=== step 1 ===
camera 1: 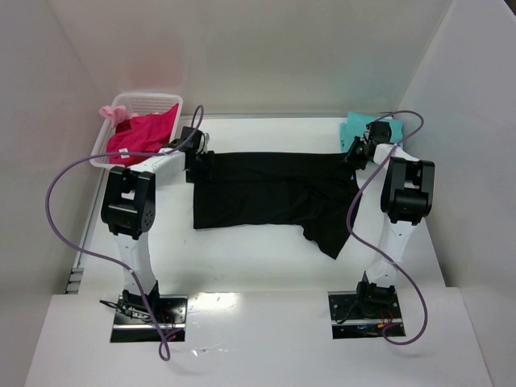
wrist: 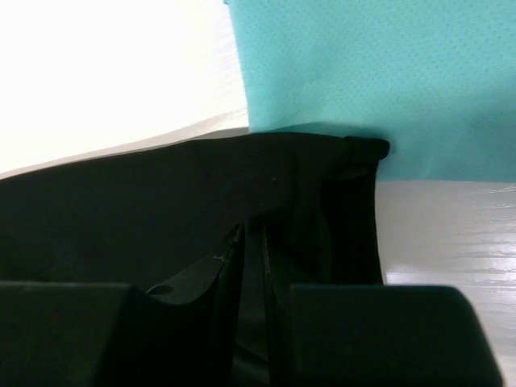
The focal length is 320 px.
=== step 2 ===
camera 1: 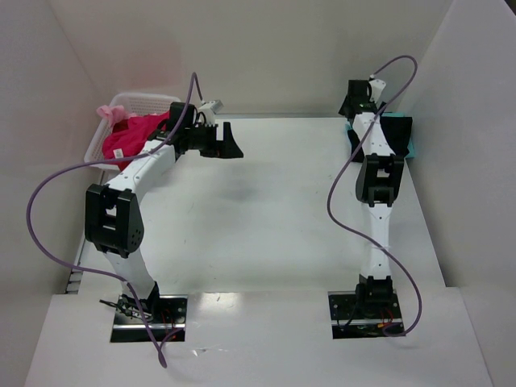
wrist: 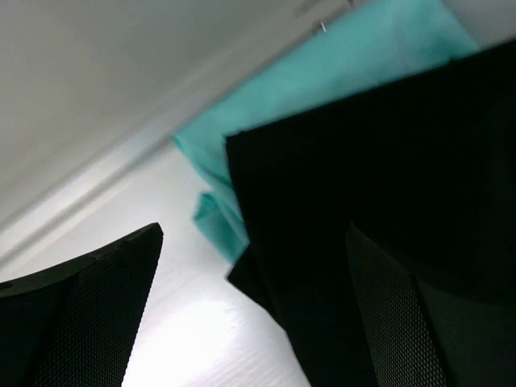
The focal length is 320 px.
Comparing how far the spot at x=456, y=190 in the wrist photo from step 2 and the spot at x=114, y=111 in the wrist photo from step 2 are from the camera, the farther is the spot at x=114, y=111 in the wrist photo from step 2.
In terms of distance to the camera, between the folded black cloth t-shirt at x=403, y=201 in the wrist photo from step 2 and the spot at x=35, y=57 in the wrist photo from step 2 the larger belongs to the spot at x=35, y=57 in the wrist photo from step 2.
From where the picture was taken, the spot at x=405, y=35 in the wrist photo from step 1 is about 9.1 cm away.
